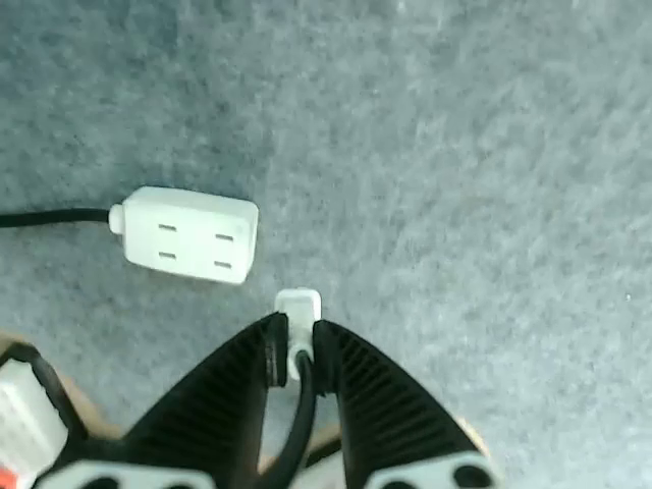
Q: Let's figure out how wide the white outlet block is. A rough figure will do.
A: 3 cm
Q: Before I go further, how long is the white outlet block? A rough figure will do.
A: 6 cm
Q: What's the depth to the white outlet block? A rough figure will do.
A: 18 cm
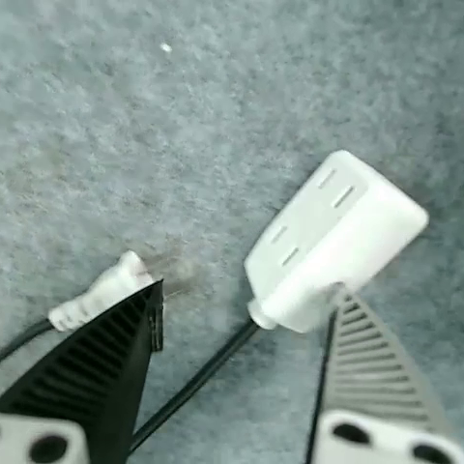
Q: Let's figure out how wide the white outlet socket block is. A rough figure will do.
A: 3 cm
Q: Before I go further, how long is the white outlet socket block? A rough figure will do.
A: 5 cm
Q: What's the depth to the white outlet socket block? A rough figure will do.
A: 11 cm
